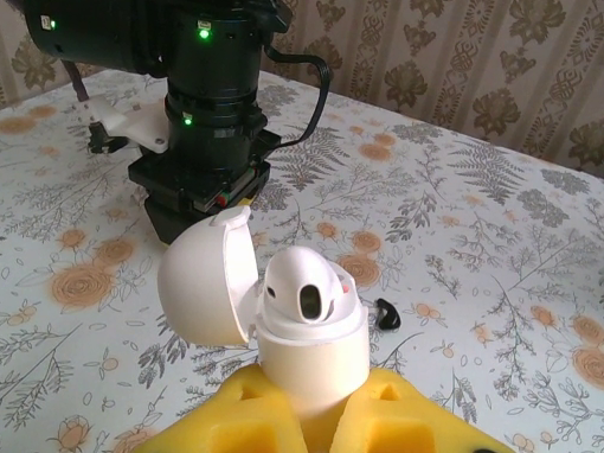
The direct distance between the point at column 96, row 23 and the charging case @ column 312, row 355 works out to 25.0 cm.
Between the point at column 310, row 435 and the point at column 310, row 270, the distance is 3.0 cm.
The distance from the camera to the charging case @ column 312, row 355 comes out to 7.6 cm.
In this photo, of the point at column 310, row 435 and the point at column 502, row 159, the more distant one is the point at column 502, row 159.
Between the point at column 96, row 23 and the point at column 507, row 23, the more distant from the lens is the point at column 507, row 23.
